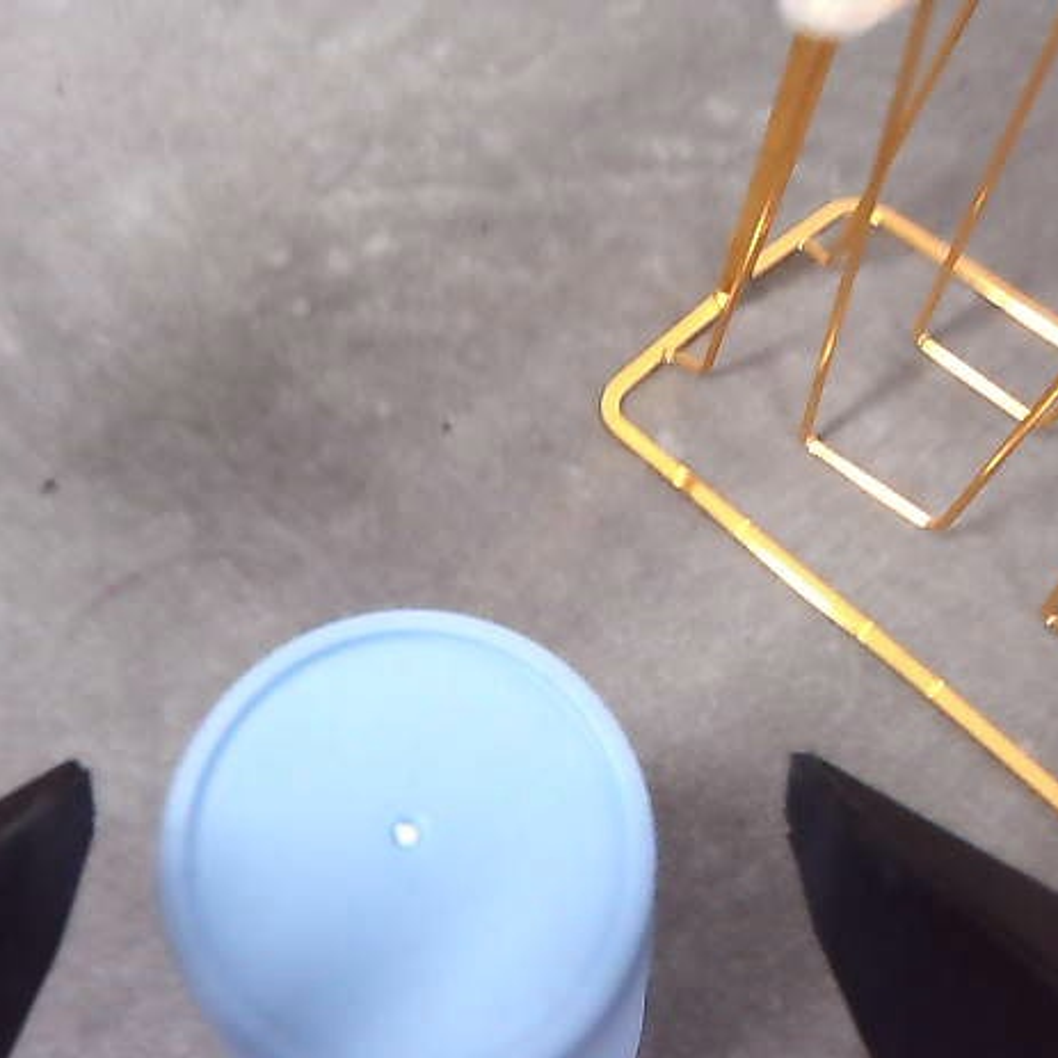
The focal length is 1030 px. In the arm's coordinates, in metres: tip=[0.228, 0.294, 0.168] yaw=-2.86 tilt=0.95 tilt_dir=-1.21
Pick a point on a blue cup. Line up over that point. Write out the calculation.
Blue cup: at (407, 867)
Where the gripper would land: (447, 792)
Offset right in the picture: about -0.004 m
Offset up in the picture: about -0.009 m
Picture right, in the arm's axes = (cos(yaw), sin(yaw)) = (cos(-2.86), sin(-2.86)) = (-0.961, -0.278)
Picture up, in the arm's axes = (-sin(yaw), cos(yaw)) = (0.278, -0.961)
Move = offset right * picture right + offset up * picture up = -0.004 * (-0.961, -0.278) + (-0.009) * (0.278, -0.961) = (0.001, 0.010) m
Goal = tip + move = (0.228, 0.294) + (0.001, 0.010) = (0.229, 0.304) m
Distance to move = sqrt(0.001^2 + 0.010^2) = 0.010 m
Lined up before the move (within 0.02 m)? 0.010 < 0.02, so yes
